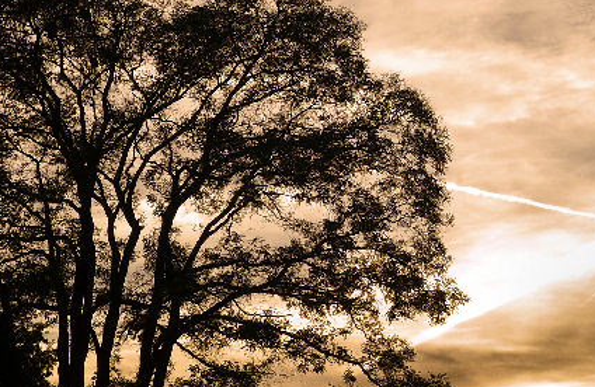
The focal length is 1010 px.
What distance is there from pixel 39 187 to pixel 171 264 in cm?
311

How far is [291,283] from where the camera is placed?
68.8ft

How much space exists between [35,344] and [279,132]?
6.09 metres

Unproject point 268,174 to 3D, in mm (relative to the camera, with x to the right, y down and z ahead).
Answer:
(-572, -389, 20490)

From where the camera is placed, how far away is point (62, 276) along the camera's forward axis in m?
19.6

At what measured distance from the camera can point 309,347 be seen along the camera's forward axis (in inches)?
822

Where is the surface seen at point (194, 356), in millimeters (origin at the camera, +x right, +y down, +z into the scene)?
(-2072, 3305, 21080)

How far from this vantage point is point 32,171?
2035cm

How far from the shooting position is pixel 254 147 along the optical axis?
67.1 feet

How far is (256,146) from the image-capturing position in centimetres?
2047

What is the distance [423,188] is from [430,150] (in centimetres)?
80

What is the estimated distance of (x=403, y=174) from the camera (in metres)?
20.8

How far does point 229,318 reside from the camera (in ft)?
67.1

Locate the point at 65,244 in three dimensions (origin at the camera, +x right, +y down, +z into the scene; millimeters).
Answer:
(-4567, 989, 20525)

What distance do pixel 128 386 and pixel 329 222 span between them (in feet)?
16.6

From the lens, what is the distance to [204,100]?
68.7 feet

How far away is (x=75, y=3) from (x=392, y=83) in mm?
14237

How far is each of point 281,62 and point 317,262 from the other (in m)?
4.22
